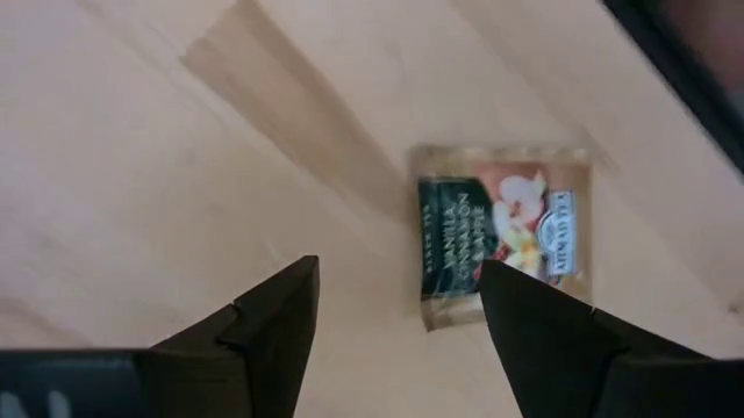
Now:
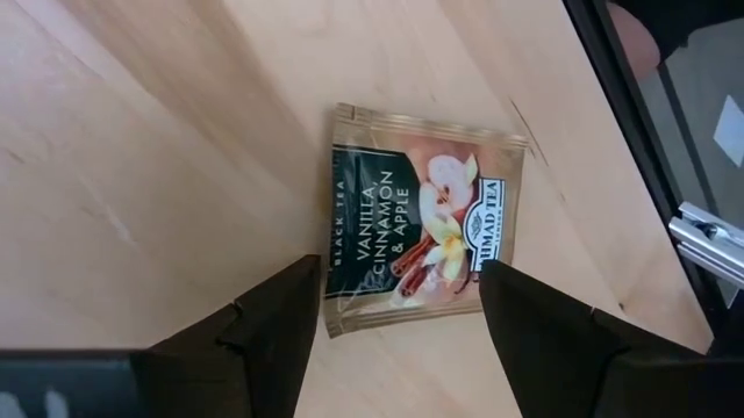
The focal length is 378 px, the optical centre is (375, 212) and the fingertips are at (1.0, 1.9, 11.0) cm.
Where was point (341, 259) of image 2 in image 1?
[432, 267]
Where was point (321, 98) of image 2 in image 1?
[405, 139]
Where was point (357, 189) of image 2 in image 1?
[440, 210]
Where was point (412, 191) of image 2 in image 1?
[486, 208]
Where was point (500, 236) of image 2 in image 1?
[575, 241]
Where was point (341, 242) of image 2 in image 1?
[430, 253]
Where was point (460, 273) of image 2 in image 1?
[539, 276]
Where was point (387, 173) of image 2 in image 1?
[464, 195]
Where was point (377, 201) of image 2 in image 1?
[457, 218]
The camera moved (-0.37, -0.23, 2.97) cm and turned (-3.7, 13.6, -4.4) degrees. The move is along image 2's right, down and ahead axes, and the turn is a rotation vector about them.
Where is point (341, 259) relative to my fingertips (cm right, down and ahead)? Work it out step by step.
Match in image 1: (432, 267)
Lens distortion: small
Corrected for the turn = (432, 267) rotated by (3.7, -13.6, 4.4) degrees = (338, 243)
Parallax in y = 243 − 259 = -16 px
Pixels from centre = 243 − 212 = 31 px
Depth = (focal length × move down − pixels from centre × move ahead) / parallax = (378 × (-0.23) − 31 × 2.97) / (-16) = (-86.94 − 92.07) / (-16) = -179.01 / (-16) = 11.2 cm
Right of the camera = (x − centre x) × depth / focal length = (341 − 375) × 11.2 / 378 = -1.0 cm
Down from the camera = (y − centre y) × depth / focal length = (259 − 212) × 11.2 / 378 = 1.4 cm
Offset = (right, down, depth) − fingertips = (-1.0, 1.4, 11.2) − (1.0, 1.9, 11.0) = (-2.0, -0.5, 0.2) cm
If I closed now, would that point be between the fingertips? maybe
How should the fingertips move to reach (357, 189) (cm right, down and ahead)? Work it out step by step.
Match in image 1: (440, 210)
Lens distortion: small
Corrected for the turn = (440, 210) rotated by (3.7, -13.6, 4.4) degrees = (351, 187)
Parallax in x = 351 − 357 = -6 px, too small to triangulate
Depth ≈ 11.0 cm
Right of the camera = (x − centre x) × depth / focal length = (357 − 375) × 11.0 / 378 = -0.5 cm
Down from the camera = (y − centre y) × depth / focal length = (189 − 212) × 11.0 / 378 = -0.7 cm
Offset = (right, down, depth) − fingertips = (-0.5, -0.7, 11.0) − (1.0, 1.9, 11.0) = (-1.5, -2.6, 0.0) cm
If I closed now, would that point be between the fingertips? no
